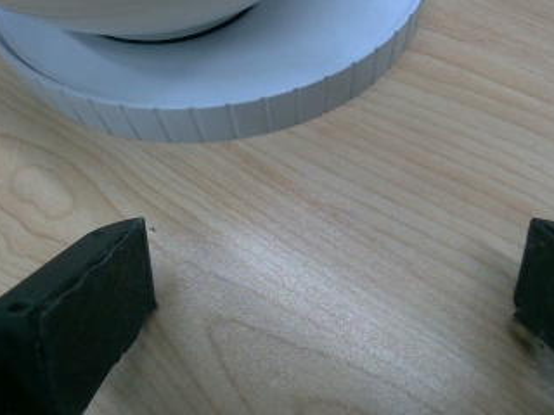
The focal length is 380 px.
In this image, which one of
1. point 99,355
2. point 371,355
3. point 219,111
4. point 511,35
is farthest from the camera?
point 511,35

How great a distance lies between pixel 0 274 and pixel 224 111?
0.07m

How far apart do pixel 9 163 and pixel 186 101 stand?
59mm

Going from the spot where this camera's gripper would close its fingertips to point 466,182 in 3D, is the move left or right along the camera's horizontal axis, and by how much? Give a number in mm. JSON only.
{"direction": "right", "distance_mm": 40}

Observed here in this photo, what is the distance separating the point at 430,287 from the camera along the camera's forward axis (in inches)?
3.69

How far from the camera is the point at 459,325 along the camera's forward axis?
3.51 inches

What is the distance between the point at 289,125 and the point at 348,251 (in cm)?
4.5

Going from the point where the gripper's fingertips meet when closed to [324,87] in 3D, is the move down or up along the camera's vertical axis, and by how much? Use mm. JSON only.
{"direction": "up", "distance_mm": 43}

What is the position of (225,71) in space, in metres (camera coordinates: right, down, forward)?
(-0.015, -0.042, 0.116)

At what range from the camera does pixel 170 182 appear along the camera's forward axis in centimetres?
11.3

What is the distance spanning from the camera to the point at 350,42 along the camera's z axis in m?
0.12

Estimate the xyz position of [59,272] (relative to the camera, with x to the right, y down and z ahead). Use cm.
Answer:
(-3.4, 1.0, 6.1)

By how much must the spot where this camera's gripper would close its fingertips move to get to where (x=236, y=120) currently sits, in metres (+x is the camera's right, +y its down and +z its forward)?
(-0.028, -0.032, 0.000)

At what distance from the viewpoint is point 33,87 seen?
123 millimetres

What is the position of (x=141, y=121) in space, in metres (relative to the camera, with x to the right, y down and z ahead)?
(-0.040, -0.025, 0.114)

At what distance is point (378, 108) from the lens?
121mm

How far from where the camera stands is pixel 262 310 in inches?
3.71

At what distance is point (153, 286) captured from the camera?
0.301 feet

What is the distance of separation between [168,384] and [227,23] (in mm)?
111

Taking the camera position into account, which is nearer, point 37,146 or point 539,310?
point 539,310

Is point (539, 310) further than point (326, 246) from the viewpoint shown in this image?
No

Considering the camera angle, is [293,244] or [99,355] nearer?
[99,355]

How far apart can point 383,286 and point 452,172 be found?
0.138 ft

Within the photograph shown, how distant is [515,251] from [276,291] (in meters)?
0.07

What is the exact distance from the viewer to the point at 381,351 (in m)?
0.09

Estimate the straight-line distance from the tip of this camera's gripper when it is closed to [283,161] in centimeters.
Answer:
2.5

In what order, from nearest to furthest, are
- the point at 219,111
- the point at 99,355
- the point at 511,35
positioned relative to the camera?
the point at 99,355 → the point at 219,111 → the point at 511,35
